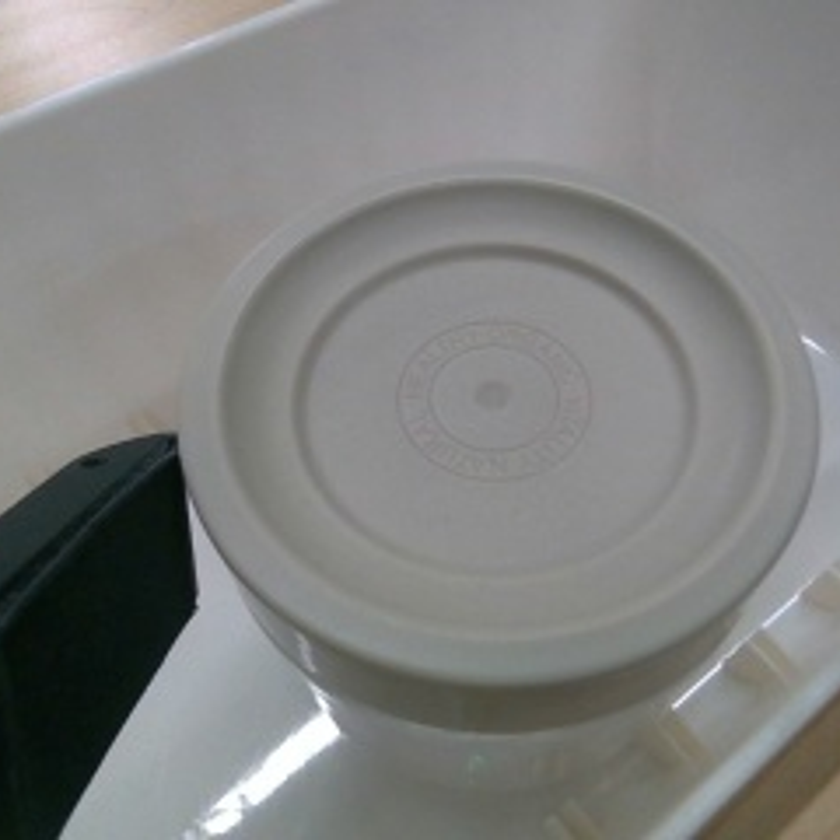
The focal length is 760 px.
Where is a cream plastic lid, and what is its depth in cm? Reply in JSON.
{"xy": [498, 393], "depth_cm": 9.8}
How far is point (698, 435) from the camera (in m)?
0.09
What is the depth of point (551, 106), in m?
0.20
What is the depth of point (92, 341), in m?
0.15
